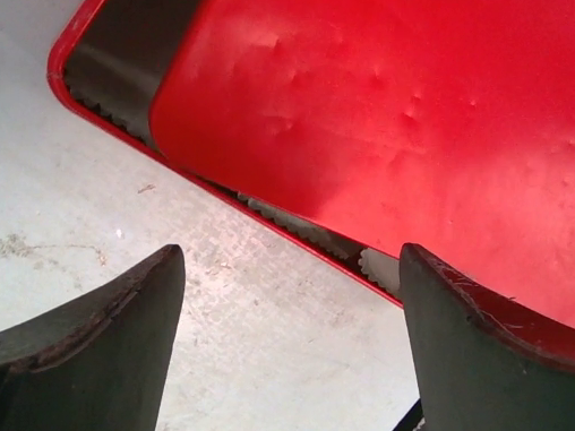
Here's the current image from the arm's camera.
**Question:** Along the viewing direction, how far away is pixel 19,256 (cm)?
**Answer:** Pixel 19,256 lies at roughly 19.9 cm from the camera.

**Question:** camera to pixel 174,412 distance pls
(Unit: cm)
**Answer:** From the lens, pixel 174,412 is about 25.9 cm away.

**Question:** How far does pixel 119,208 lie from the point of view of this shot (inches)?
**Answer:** Measured from the camera, pixel 119,208 is 8.3 in away.

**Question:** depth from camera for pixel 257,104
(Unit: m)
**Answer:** The range from the camera to pixel 257,104 is 0.147 m.

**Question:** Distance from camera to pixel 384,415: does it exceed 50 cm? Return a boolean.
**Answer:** false

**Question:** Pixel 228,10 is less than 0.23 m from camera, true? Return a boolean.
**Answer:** true

